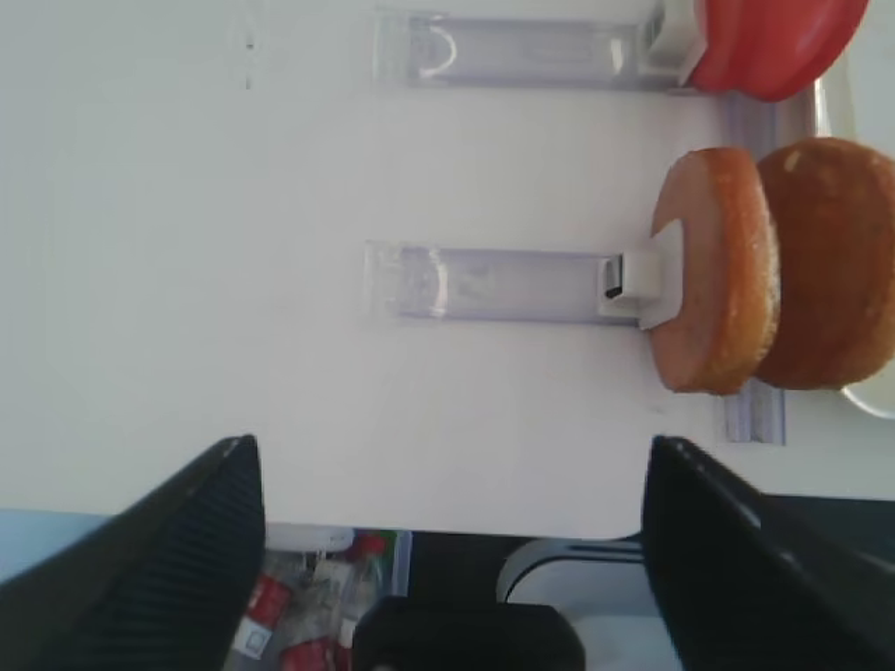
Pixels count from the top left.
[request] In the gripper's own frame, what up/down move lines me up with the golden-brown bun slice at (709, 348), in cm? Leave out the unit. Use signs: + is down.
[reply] 2.7
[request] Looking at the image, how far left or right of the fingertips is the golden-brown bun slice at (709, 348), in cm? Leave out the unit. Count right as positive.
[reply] 8.7
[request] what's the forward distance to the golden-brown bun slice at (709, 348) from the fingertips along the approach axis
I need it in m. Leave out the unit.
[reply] 0.105
